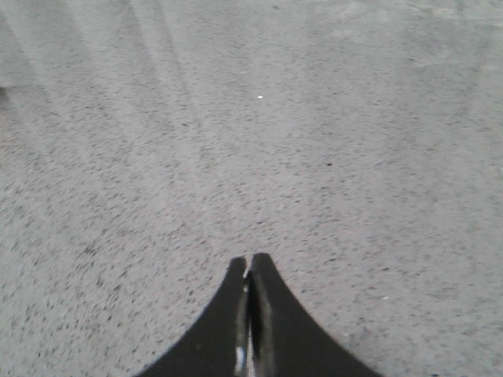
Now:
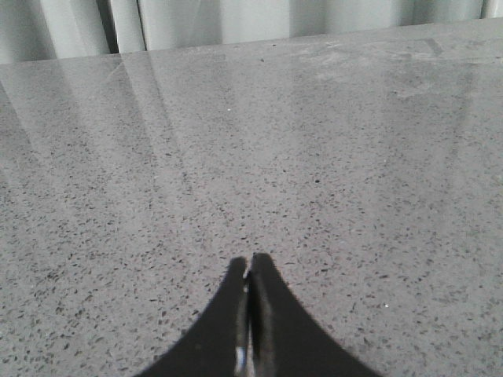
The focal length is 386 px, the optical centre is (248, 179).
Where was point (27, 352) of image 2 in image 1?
[77, 321]
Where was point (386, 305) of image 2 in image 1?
[385, 297]
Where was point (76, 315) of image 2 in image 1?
[115, 289]
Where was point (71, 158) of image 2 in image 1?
[91, 123]
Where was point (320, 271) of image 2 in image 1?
[328, 260]
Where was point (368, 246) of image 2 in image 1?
[373, 237]
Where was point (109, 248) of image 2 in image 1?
[138, 226]
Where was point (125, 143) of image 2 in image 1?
[142, 108]
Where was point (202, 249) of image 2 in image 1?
[222, 231]
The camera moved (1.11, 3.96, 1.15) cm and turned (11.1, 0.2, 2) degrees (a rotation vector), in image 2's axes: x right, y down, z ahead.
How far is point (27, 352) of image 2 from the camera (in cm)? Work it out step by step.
Same point in image 1: (77, 321)
Lens distortion: small
Corrected for the turn = (77, 321) rotated by (-11.1, -0.2, -2) degrees = (65, 421)
Shift in y = 421 - 352 = 69 px
Pixels from centre = 421 - 179 = 242 px
Depth = (focal length * move down - pixels from centre * move ahead) / shift = (386 * 3.96 - 242 * 1.15) / 69 = (1528.56 - 278.3) / 69 = 1250.26 / 69 = 18.1 cm
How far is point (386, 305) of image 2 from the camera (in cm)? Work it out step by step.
Same point in image 1: (385, 297)
Lens distortion: small
Corrected for the turn = (385, 297) rotated by (-11.1, -0.2, -2) degrees = (400, 379)
Shift in y = 379 - 305 = 74 px
Pixels from centre = 379 - 179 = 200 px
Depth = (focal length * move down - pixels from centre * move ahead) / shift = (386 * 3.96 - 200 * 1.15) / 74 = (1528.56 - 230) / 74 = 1298.56 / 74 = 17.5 cm
